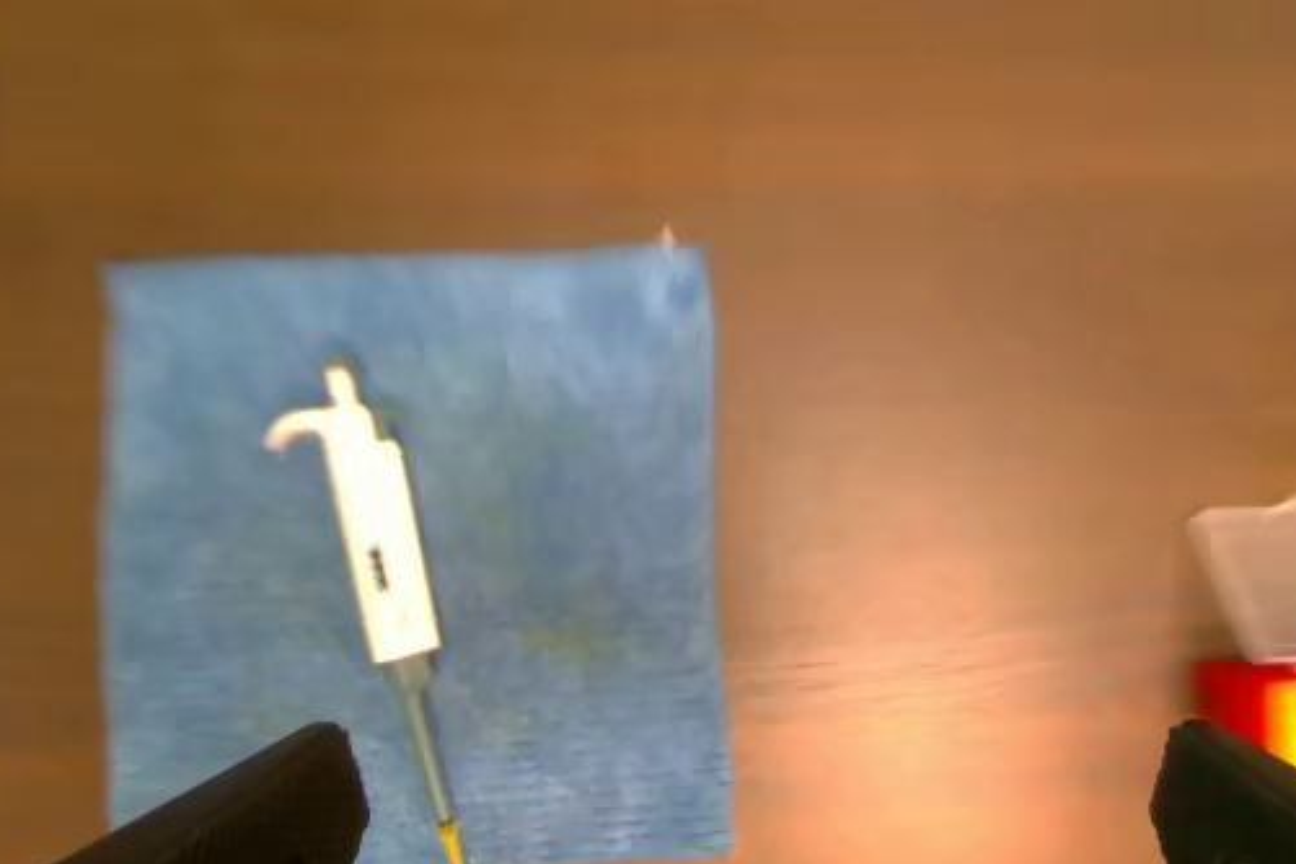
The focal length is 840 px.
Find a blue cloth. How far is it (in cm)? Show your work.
Pixel: (575, 518)
Opposite edges: (100, 578), (715, 554)
Span in the image = √((715 − 100)² + (578 − 554)²) = 615 px
True span ≈ 30.0 cm
Depth = focal length × true span / span in the image = 840 × 30.0 / 615 = 41.0 cm
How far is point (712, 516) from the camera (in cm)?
42.7
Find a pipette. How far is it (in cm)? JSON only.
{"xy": [384, 541], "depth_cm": 39.3}
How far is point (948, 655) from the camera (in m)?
0.432
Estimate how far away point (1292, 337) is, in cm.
45.5
